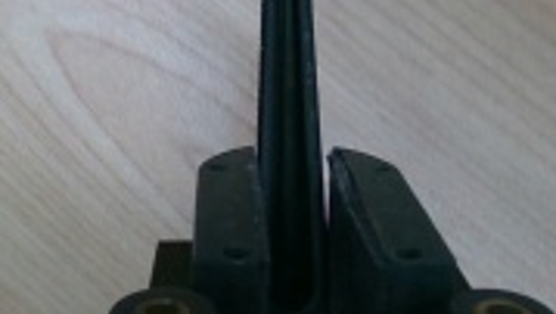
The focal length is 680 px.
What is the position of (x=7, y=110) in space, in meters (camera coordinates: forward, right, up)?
(0.145, -0.059, 0.010)

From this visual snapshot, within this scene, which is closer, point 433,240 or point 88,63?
point 433,240

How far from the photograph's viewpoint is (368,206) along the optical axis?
8.7 cm

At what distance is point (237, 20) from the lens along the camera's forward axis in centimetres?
15.3

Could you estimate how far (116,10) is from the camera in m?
0.150

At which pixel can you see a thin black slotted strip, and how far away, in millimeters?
[287,69], 112 millimeters

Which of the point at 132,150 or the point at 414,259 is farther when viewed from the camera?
the point at 132,150

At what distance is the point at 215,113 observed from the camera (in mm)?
149

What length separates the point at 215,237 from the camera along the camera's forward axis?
0.080m

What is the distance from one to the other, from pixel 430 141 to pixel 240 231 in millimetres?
81

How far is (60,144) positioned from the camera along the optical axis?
0.145 metres

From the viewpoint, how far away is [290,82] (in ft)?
0.364

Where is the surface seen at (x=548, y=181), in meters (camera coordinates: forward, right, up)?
(0.154, 0.060, -0.005)

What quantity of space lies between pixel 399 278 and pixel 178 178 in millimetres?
80

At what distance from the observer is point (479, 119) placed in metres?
0.154

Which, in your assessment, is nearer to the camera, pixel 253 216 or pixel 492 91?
pixel 253 216

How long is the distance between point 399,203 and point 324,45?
2.85 inches

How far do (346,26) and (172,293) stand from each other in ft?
0.317
